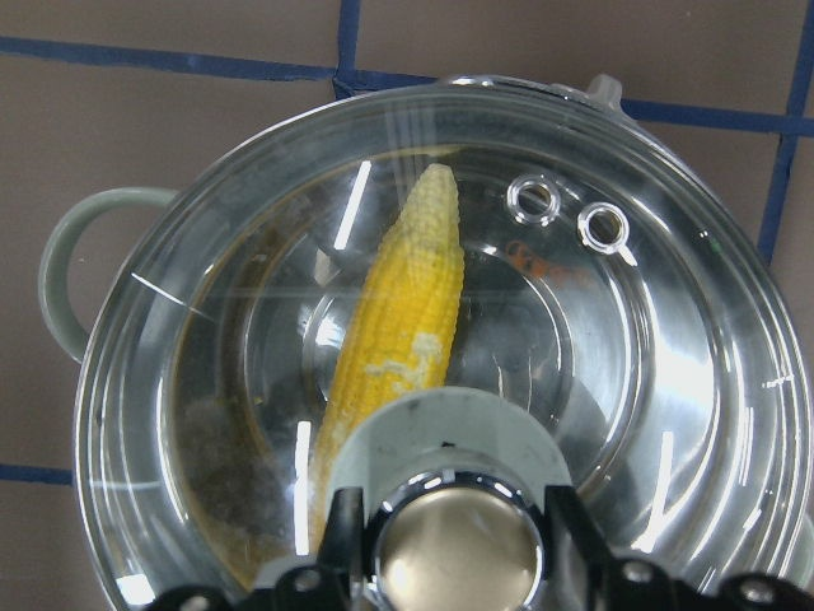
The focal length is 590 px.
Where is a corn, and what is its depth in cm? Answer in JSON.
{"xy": [407, 331], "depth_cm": 23.5}
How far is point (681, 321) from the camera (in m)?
0.217
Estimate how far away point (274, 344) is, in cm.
24.1
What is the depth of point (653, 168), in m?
0.186
